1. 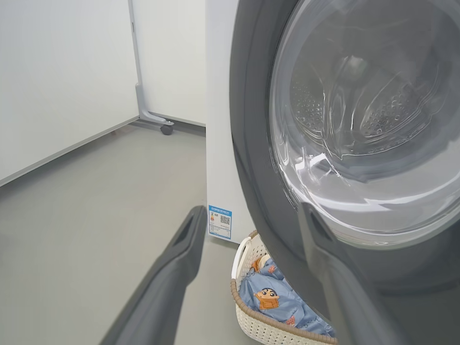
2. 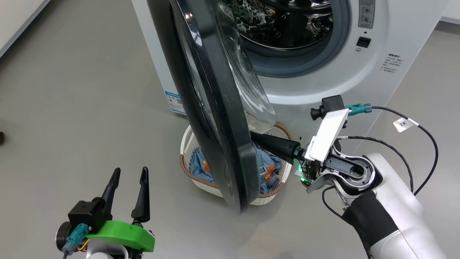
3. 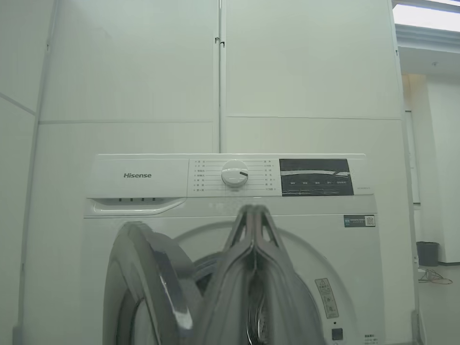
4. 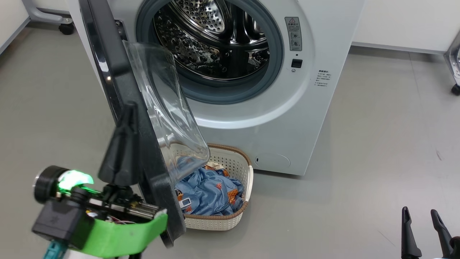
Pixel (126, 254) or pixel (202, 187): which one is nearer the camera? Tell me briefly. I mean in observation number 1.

Depth-wise, of pixel (126, 254) and pixel (202, 187), the nearer is pixel (126, 254).

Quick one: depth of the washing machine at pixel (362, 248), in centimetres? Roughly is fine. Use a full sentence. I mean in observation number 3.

Measured from the camera, the washing machine at pixel (362, 248) is 45 centimeters away.

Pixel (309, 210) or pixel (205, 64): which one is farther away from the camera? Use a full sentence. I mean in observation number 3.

Of pixel (309, 210) and pixel (205, 64), the one sitting further away is pixel (205, 64).

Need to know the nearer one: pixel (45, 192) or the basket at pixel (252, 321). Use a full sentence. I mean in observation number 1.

The nearer to the camera, of pixel (45, 192) and the basket at pixel (252, 321), is the basket at pixel (252, 321).

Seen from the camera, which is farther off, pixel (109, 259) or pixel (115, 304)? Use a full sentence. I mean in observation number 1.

Looking at pixel (109, 259) and pixel (115, 304), the one further back is pixel (109, 259).

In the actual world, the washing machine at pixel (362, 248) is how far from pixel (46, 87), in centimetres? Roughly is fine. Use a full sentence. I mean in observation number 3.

Measured point to point, the washing machine at pixel (362, 248) and pixel (46, 87) are 143 centimeters apart.

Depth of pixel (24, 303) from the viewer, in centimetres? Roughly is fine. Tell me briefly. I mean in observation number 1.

The distance between the lens and pixel (24, 303) is 53 centimeters.

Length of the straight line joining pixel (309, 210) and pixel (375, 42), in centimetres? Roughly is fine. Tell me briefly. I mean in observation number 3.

The 3D distance between pixel (309, 210) and pixel (375, 42) comes to 110 centimeters.

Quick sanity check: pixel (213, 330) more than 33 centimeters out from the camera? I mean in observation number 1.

yes

